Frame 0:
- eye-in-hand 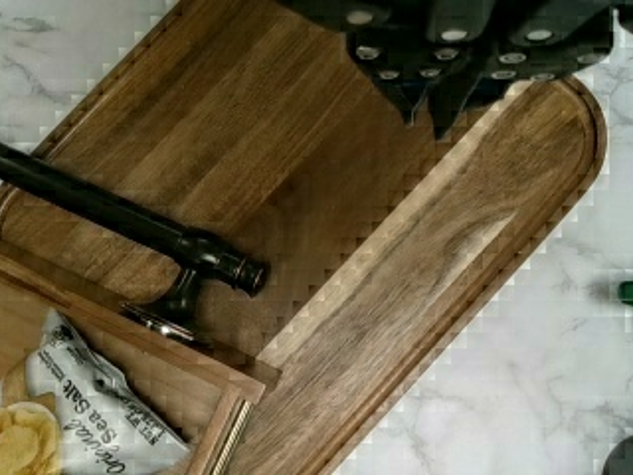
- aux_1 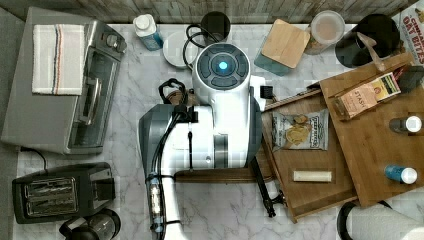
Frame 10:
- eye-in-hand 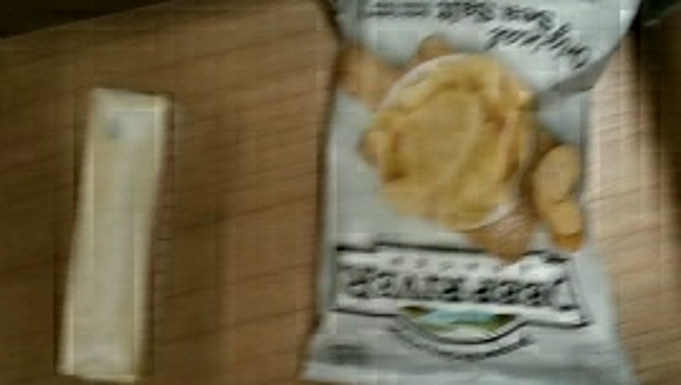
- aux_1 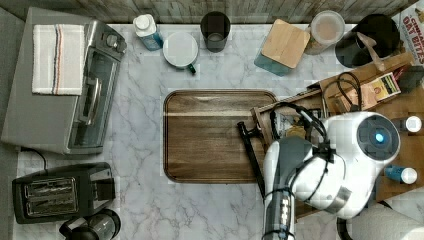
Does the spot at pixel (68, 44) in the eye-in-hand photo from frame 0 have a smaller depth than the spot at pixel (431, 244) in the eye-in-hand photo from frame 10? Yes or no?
no
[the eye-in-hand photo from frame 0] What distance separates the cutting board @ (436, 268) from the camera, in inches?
16.8
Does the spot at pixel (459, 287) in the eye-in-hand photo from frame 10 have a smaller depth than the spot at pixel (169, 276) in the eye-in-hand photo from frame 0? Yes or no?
yes
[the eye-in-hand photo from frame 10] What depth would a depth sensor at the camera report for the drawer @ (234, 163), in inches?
13.9
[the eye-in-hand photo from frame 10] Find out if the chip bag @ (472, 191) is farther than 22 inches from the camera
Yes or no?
no
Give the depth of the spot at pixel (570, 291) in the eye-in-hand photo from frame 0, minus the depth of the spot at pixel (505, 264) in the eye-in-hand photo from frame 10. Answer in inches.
5.2
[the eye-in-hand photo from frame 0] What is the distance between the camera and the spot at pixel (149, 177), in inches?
17.6
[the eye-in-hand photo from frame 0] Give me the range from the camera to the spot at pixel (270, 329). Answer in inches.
16.9
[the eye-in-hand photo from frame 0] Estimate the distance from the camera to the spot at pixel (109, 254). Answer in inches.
17.2
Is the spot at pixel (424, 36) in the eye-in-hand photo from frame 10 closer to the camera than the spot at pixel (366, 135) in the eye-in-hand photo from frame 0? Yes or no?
yes
